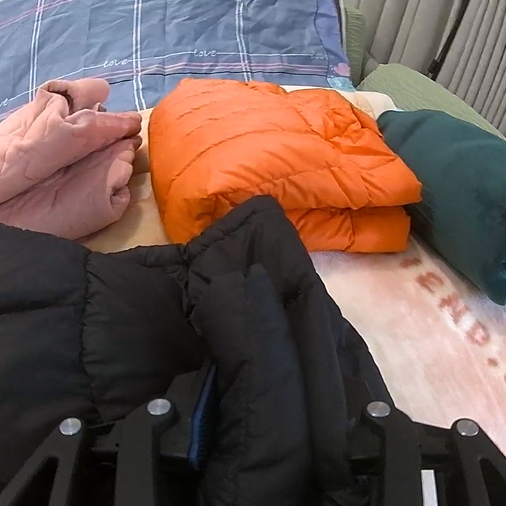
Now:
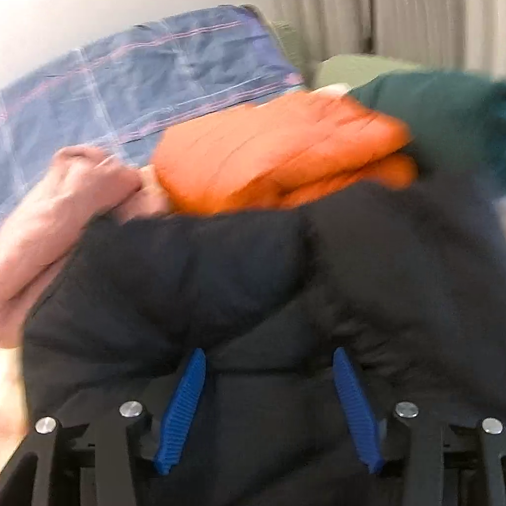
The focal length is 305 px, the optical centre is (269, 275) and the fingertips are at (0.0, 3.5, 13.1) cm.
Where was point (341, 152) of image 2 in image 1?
[328, 192]
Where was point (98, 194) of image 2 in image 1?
[58, 149]
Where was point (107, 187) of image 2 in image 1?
[70, 144]
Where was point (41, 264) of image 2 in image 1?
out of view
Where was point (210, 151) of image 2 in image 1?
[200, 135]
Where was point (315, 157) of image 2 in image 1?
[293, 189]
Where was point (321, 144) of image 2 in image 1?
[313, 173]
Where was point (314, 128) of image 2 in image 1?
[318, 148]
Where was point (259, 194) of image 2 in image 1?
[212, 211]
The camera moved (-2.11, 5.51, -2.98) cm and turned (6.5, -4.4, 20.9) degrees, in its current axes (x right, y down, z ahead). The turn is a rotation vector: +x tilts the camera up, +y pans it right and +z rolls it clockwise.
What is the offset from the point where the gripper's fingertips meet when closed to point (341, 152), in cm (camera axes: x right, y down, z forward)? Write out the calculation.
Match in image 1: (328, 192)
Lens distortion: too large to triangulate
Depth ≈ 25.4 cm
Right of the camera ≈ 6.5 cm
Down from the camera ≈ -11.1 cm
From the fingertips = (right, down, depth) − fingertips = (6.5, -11.1, 25.4) − (0.0, 3.5, 13.1) = (6.5, -14.6, 12.3) cm
If I closed now, would that point be between the fingertips? no
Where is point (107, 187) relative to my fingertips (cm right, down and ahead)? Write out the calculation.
Match in image 1: (70, 144)
Lens distortion: large, but it has little effect on this depth
Corrected for the turn = (70, 144) rotated by (-6.5, 4.4, -20.9) degrees = (82, 256)
Shift in y = 256 − 187 = 69 px
Pixels from centre = 256 − 275 = -19 px
Depth = (focal length × move down − pixels from centre × move ahead) ÷ shift = (305 × 5.51 − (-19) × (-2.98)) ÷ 69 = (1680.55 − 56.62) ÷ 69 = 1623.93 ÷ 69 = 23.5 cm
Right of the camera ≈ -14.3 cm
Down from the camera ≈ -7.8 cm
From the fingertips = (right, down, depth) − fingertips = (-14.3, -7.8, 23.5) − (0.0, 3.5, 13.1) = (-14.3, -11.3, 10.4) cm
If I closed now, would that point be between the fingertips? no
